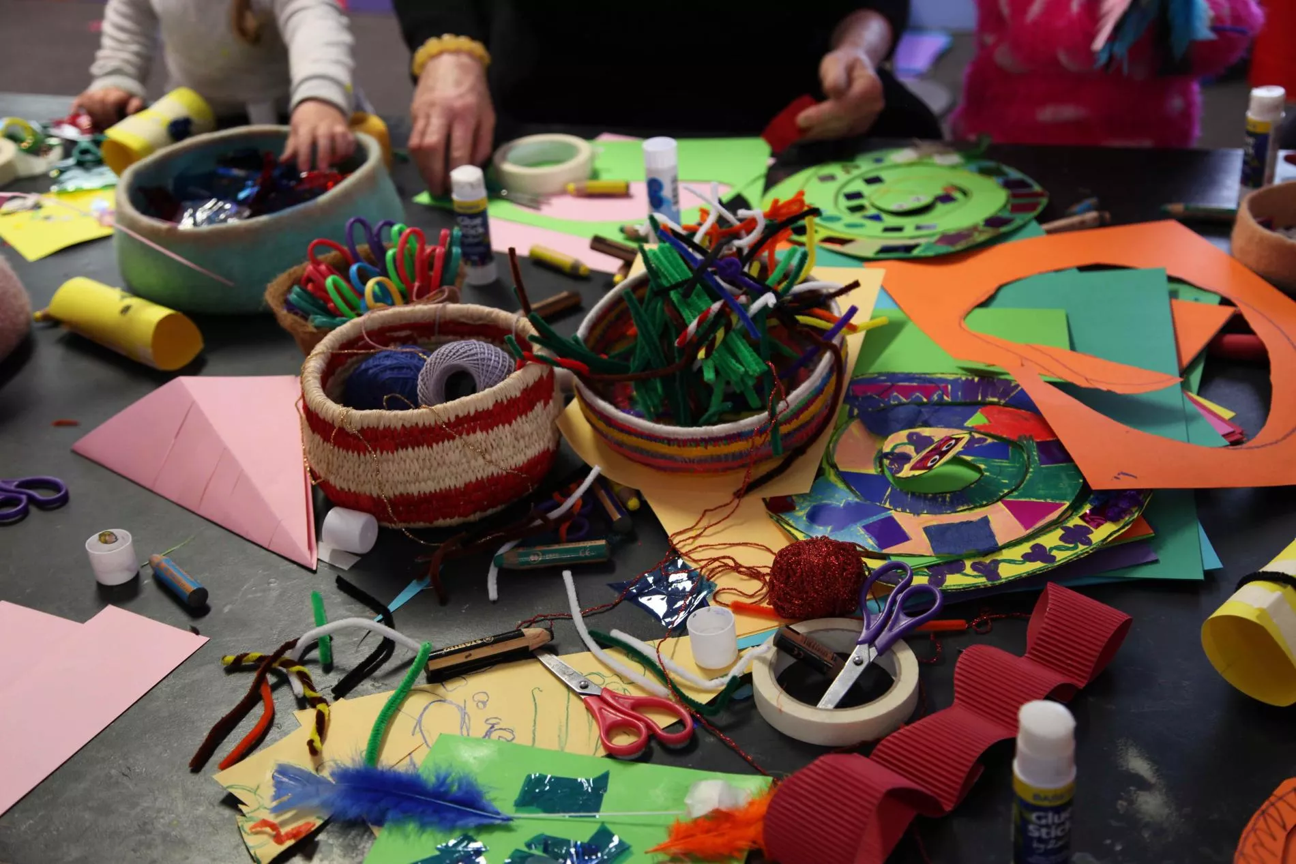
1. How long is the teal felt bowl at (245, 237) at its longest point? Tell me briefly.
Somewhere around 0.26 meters.
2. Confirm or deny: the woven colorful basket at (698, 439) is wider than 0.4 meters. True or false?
false
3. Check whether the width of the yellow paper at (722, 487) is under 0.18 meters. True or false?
false
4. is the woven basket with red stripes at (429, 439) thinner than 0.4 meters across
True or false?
true
